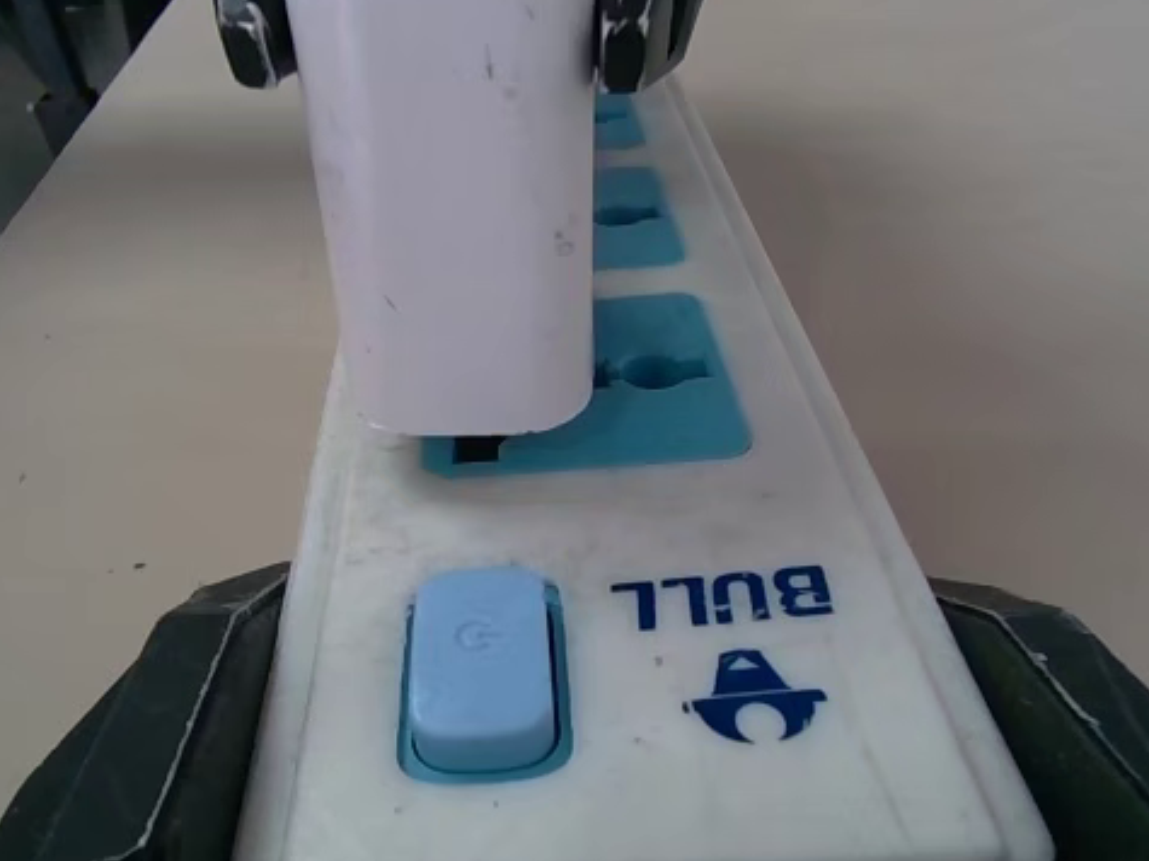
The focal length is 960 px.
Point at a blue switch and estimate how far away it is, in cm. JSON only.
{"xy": [477, 666], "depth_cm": 7.2}
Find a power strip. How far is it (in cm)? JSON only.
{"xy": [591, 533], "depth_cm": 8.6}
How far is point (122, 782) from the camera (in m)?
0.063
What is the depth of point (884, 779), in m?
0.067
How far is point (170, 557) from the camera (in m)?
0.155
